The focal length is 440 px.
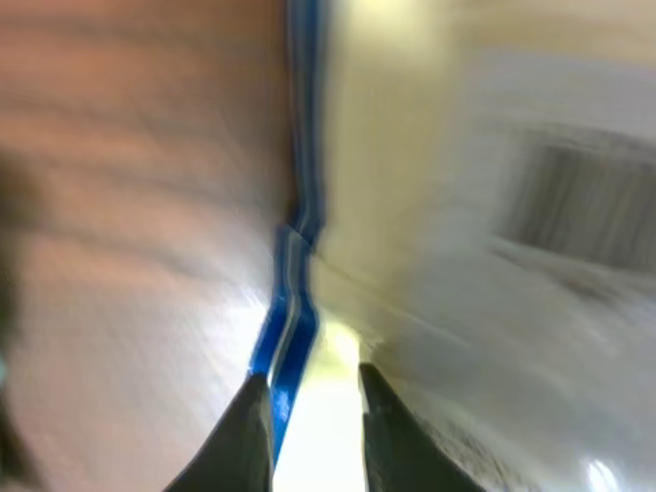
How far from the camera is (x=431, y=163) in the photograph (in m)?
0.09

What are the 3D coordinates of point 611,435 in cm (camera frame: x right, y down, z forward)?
(6.4, 4.3, 10.3)

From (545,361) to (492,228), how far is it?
0.104 ft

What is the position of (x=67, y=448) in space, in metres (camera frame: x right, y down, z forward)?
(-0.078, 0.061, 0.128)

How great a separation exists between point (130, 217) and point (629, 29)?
4.23 inches

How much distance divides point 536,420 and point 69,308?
0.388ft

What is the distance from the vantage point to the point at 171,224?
102 mm

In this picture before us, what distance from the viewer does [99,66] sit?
0.09m

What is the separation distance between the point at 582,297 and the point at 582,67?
4.6 cm

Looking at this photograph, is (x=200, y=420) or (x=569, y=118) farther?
(x=200, y=420)

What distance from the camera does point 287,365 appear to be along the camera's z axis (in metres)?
0.11

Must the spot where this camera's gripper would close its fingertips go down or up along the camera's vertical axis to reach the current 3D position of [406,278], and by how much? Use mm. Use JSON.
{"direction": "up", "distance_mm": 27}

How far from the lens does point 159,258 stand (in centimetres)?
10.5

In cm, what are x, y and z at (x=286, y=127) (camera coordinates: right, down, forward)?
(-0.9, -2.5, 9.3)

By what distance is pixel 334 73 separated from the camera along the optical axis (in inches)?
3.46

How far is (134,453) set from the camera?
0.12 m

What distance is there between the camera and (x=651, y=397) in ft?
0.33

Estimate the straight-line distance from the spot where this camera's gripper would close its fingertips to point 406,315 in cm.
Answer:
3.1

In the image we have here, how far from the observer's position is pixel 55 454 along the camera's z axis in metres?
0.13

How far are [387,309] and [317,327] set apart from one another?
0.66 inches

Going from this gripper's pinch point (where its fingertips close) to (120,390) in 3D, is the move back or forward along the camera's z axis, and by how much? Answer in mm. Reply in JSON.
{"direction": "forward", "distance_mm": 24}

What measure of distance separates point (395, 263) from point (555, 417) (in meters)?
0.05

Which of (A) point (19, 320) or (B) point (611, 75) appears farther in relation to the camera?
(A) point (19, 320)

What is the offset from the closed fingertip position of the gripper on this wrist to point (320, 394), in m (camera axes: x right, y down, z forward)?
(0.004, 0.002, 0.015)
